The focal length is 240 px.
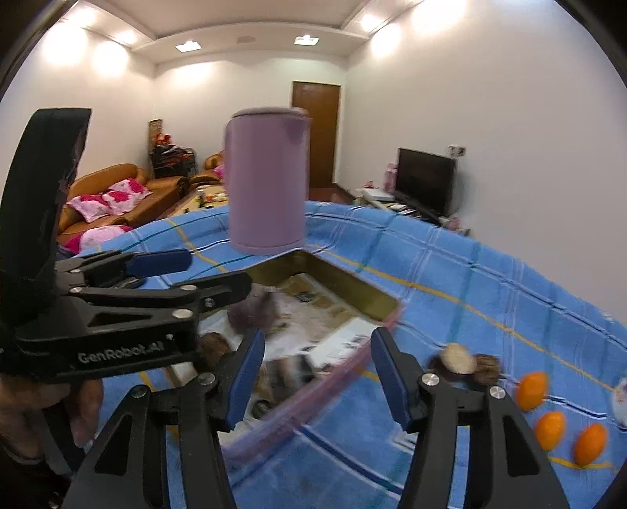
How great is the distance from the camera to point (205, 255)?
0.358 meters

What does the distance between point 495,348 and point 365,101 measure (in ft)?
11.937

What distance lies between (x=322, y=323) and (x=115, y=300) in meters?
0.202

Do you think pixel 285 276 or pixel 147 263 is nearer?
pixel 147 263

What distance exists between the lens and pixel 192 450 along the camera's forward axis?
4.3cm

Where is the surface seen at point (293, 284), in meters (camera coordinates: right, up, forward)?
(-0.028, -0.019, 0.297)

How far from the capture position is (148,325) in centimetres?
6.8

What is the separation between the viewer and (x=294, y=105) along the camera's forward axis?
349.2cm

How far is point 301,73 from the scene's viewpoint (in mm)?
3186

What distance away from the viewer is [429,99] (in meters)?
1.577

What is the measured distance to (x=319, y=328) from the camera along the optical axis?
0.789 feet

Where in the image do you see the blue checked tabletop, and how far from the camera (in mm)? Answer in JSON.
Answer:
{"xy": [489, 282], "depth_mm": 281}

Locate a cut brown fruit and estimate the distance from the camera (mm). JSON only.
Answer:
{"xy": [458, 360], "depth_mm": 170}

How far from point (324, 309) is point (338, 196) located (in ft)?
12.381

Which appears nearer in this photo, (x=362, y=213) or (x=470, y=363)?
(x=470, y=363)

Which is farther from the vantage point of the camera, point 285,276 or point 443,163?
point 443,163

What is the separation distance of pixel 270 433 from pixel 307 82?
15.293 ft

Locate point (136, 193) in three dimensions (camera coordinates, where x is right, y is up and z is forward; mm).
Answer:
(-2041, 870, 2064)

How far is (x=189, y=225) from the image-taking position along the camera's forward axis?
15.68 inches
